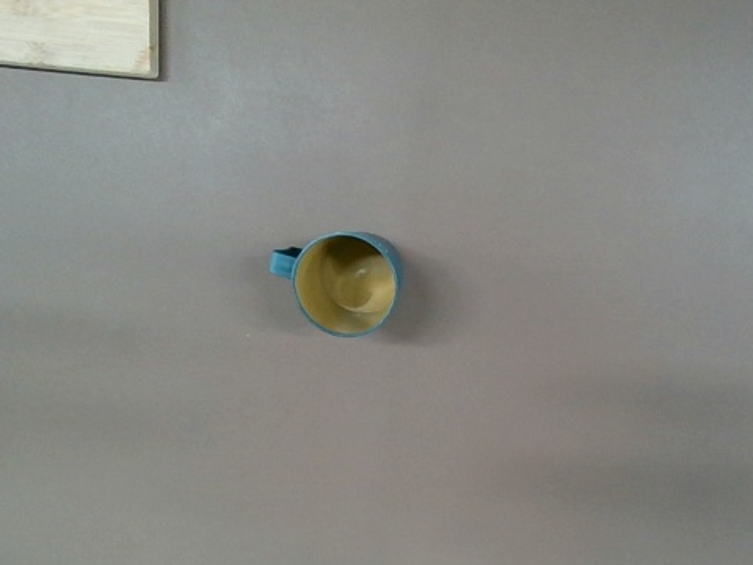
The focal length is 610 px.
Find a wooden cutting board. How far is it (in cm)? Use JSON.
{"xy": [63, 33], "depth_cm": 51.0}
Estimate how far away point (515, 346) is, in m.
0.569
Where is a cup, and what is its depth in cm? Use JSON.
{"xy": [345, 277], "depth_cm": 55.8}
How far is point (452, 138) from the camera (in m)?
0.525
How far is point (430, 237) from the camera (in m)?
0.549
